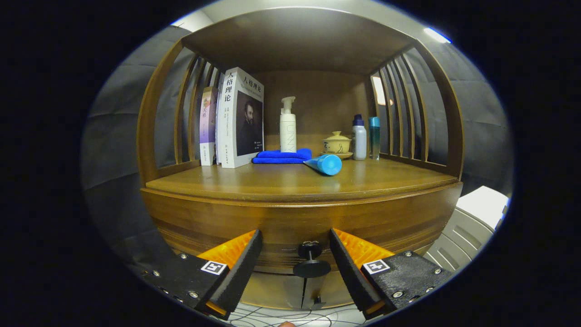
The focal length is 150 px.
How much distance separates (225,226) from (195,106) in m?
0.33

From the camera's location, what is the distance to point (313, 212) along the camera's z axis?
13.3 centimetres

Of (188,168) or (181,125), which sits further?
(188,168)

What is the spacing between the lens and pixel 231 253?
0.307 feet

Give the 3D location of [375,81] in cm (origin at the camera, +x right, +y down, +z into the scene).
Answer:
(29.0, -36.3, 38.4)

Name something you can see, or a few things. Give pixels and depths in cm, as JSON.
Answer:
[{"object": "countertop", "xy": [290, 181], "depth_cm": 18.5}]

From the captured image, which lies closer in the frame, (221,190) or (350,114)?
(221,190)

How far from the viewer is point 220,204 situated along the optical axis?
134mm

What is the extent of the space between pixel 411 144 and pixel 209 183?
16.41 inches

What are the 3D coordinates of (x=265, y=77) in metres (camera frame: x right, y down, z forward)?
(-0.104, -0.373, 0.427)

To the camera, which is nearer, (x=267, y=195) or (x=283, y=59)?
(x=267, y=195)

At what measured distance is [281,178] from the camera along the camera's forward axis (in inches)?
7.97

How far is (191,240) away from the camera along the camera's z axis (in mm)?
146

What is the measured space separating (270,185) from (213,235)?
0.334ft

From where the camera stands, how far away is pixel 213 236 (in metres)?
0.14

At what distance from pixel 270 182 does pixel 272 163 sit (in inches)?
6.40

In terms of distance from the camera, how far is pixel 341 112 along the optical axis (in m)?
0.46

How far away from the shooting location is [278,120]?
0.46 metres
